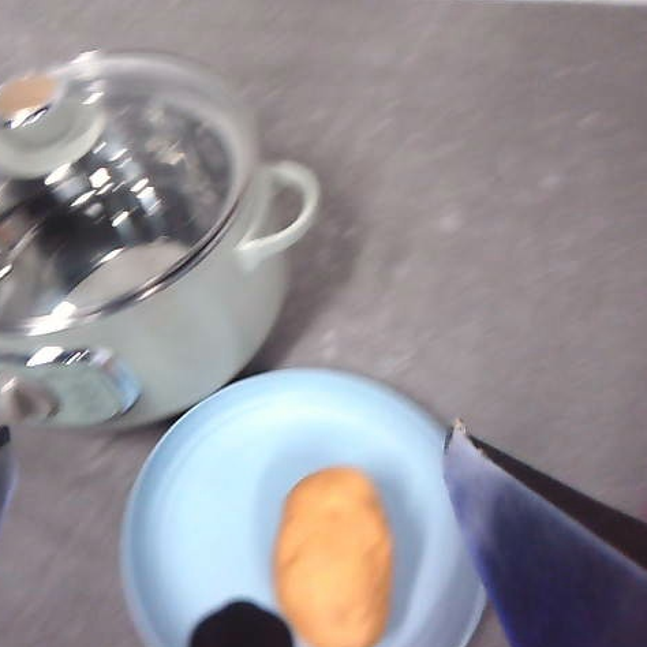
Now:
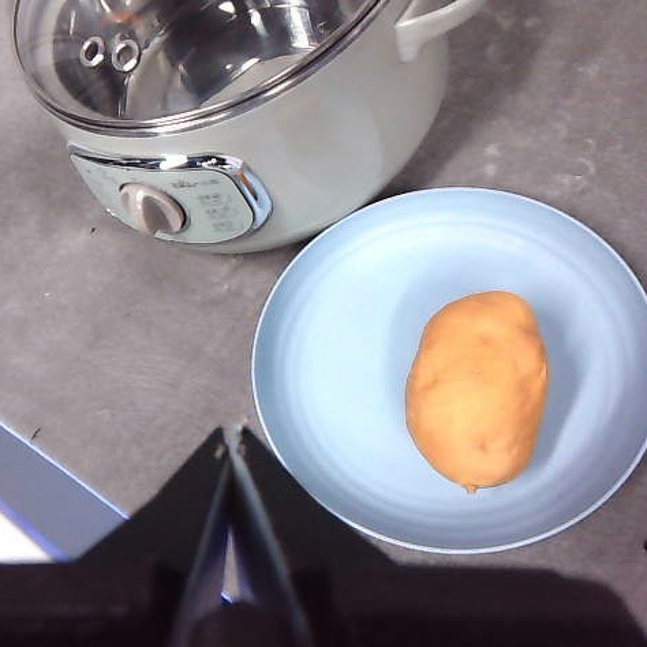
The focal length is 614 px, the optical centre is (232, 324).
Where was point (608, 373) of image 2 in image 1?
[442, 536]
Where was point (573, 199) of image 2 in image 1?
[401, 377]
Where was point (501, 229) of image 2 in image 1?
[343, 406]
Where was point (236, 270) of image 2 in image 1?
[107, 448]
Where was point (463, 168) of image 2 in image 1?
[309, 350]
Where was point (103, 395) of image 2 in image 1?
out of view
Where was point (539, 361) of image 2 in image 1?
[382, 532]
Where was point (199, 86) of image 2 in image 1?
[68, 274]
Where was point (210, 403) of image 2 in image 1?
[82, 589]
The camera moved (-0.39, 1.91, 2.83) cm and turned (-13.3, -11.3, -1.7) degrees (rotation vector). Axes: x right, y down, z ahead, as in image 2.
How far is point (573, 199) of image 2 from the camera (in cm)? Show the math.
Same point in image 1: (401, 377)
Lens distortion: small
Corrected for the turn = (401, 377) rotated by (13.3, 11.3, 1.7) degrees = (543, 239)
Disparity in y = 239 - 199 = 40 px
Pixels from centre = 239 - 324 = -85 px
Depth = (focal length · move down - pixels from centre · move ahead) / disparity = (614 · 1.91 - (-85) · 2.83) / 40 = (1172.74 - (-240.55)) / 40 = 1413.29 / 40 = 35.3 cm
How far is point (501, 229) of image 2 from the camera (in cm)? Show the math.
Same point in image 1: (343, 406)
Lens distortion: small
Corrected for the turn = (343, 406) rotated by (13.3, 11.3, 1.7) degrees = (474, 268)
Disparity in y = 268 - 229 = 39 px
Pixels from centre = 268 - 324 = -56 px
Depth = (focal length · move down - pixels from centre · move ahead) / disparity = (614 · 1.91 - (-56) · 2.83) / 39 = (1172.74 - (-158.48)) / 39 = 1331.22 / 39 = 34.1 cm
